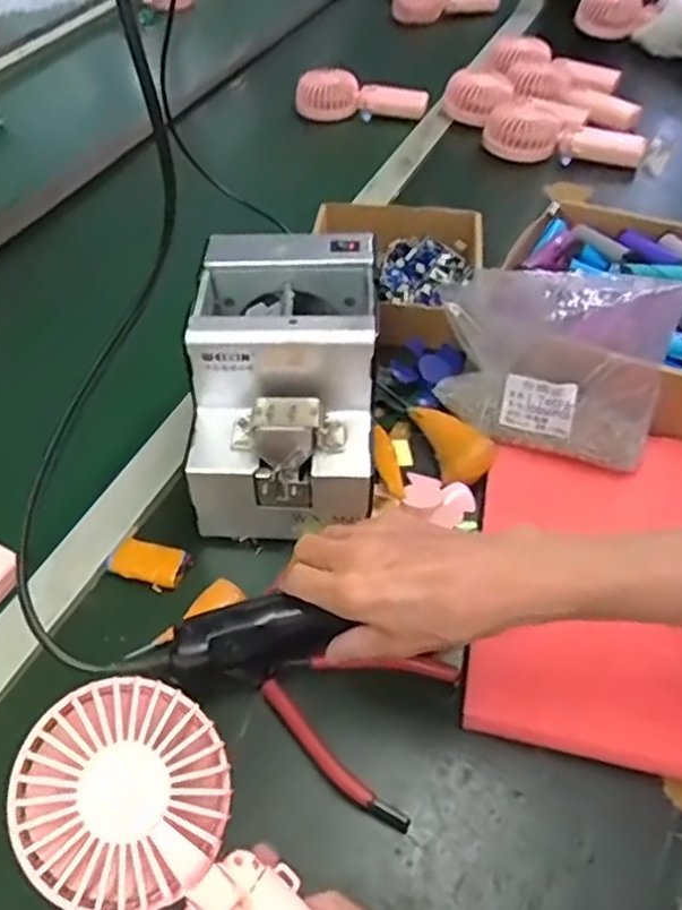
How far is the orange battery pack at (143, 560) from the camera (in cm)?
51.6
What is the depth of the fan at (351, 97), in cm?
98.7
